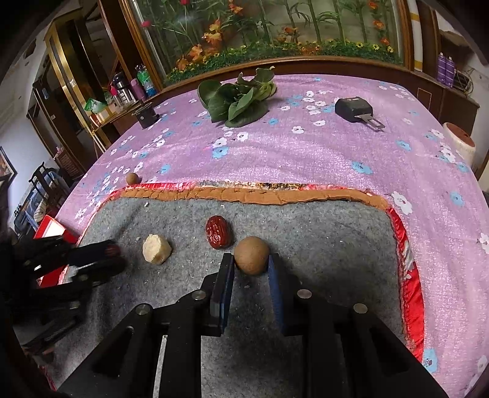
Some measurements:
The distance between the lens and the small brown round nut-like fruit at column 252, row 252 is 11.4 centimeters.
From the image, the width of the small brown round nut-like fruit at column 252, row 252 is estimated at 2.2 centimeters.
